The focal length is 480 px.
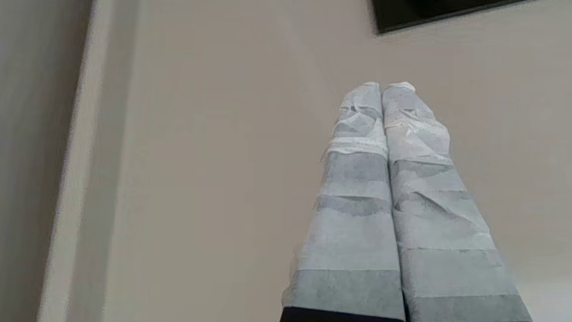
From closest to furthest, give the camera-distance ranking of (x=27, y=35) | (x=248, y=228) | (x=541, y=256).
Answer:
(x=541, y=256) → (x=248, y=228) → (x=27, y=35)

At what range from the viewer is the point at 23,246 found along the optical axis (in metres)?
0.308

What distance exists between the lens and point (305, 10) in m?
0.314

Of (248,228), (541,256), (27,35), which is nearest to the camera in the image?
(541,256)

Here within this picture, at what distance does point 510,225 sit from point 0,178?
0.282 meters

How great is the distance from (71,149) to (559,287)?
26.7 cm

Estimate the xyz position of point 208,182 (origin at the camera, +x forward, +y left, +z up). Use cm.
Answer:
(28.3, 4.3, -1.1)

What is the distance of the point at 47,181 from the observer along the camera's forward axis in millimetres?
326

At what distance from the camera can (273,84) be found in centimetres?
29.7

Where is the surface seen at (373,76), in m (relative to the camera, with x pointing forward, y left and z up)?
(0.279, -0.052, 0.050)

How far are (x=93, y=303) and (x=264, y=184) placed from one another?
4.20 inches

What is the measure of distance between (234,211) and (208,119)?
0.063m

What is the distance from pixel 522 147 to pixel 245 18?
0.195m

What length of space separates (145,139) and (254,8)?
0.368ft

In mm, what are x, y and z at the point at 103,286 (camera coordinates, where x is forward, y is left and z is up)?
(276, 96, -66)

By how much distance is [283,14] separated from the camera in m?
0.318

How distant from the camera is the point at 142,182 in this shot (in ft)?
0.971

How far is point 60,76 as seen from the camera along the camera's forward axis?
352 millimetres

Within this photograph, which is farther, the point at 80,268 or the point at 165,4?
the point at 165,4

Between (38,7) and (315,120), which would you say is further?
(38,7)

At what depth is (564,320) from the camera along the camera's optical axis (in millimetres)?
201

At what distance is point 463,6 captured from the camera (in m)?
0.280
